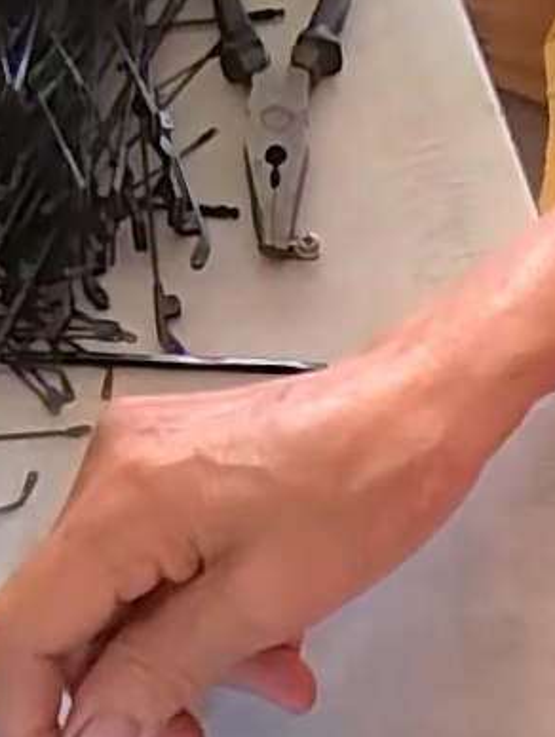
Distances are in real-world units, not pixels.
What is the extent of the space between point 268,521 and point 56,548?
4.6cm

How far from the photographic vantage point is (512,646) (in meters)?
0.30

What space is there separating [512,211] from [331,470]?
172mm

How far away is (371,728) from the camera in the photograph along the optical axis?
29.2cm

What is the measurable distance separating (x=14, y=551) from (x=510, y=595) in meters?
0.14

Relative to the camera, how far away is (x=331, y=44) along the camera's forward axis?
0.41 m

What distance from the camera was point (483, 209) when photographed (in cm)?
38.4

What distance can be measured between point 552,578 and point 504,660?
0.092 ft

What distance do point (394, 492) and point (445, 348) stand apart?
0.131 feet

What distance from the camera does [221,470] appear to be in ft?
0.78

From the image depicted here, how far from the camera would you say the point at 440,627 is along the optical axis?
307mm

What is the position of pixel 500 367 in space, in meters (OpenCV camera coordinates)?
(0.053, 0.000, 0.260)

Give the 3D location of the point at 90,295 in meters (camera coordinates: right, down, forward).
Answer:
(-0.062, -0.024, 0.374)

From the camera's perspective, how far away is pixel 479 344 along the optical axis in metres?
0.26

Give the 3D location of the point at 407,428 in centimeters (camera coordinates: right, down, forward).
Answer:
(3.0, 1.4, 25.0)

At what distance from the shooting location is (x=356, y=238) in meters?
0.38

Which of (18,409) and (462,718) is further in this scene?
(18,409)

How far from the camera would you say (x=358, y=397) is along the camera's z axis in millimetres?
254

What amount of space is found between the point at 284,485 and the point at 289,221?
156 millimetres
